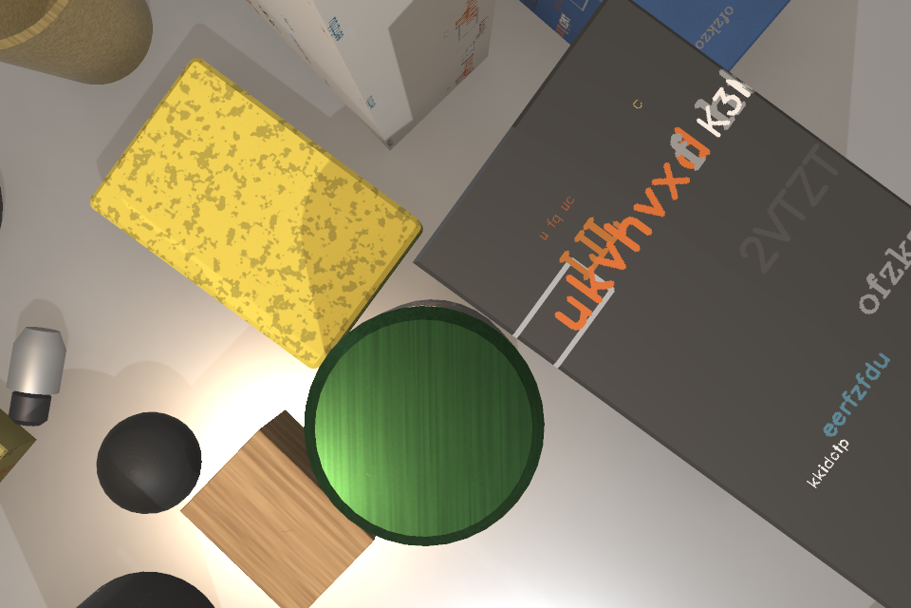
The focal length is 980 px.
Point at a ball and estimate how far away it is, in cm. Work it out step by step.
Pixel: (149, 463)
Opposite edges: (109, 497), (188, 428)
Size in the image = √((188 − 109)² + (497 − 428)²) = 105 px
Physical size ≈ 3.9 cm
Depth = focal length × physical size ÷ size in the image = 980 × 3.9 ÷ 105 = 36.4 cm
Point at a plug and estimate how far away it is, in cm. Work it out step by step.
Pixel: (35, 374)
Opposite edges: (26, 425), (42, 328)
Size in the image = √((42 − 26)² + (425 − 328)²) = 98 px
Physical size ≈ 3.9 cm
Depth = focal length × physical size ÷ size in the image = 980 × 3.9 ÷ 98 = 39.0 cm
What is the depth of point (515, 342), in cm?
40.7
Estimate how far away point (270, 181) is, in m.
0.381
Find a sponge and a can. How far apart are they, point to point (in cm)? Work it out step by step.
Sponge: pixel (256, 214), depth ≈ 38.1 cm
Can: pixel (424, 424), depth ≈ 29.7 cm
Difference in the image plane ≈ 9.8 cm
Depth difference = 38.1 − 29.7 = 8.4 cm
Straight-line distance = √(difference in the image plane² + depth difference²) = √(9.8² + 8.4²) = 12.9 cm
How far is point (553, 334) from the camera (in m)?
0.184
